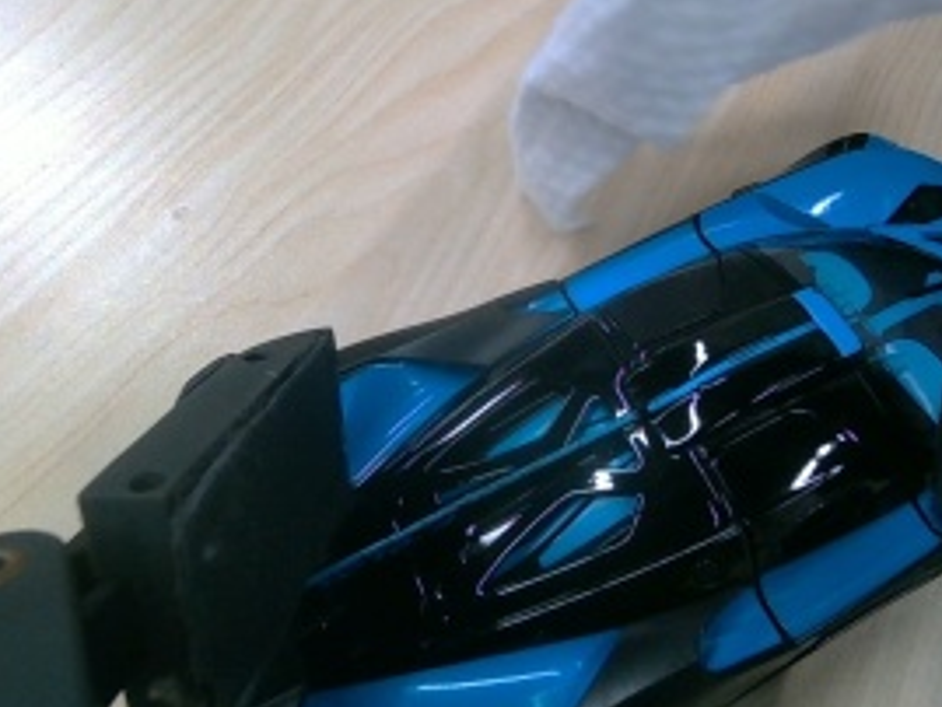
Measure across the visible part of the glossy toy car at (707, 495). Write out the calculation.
Real span ≈ 6.2 cm
Edge pixels: (608, 262), (780, 668)
Span in the image = √((780 - 608)² + (668 - 262)²) = 441 px
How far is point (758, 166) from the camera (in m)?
0.165
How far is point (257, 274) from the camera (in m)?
0.150
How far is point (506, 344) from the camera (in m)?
0.109
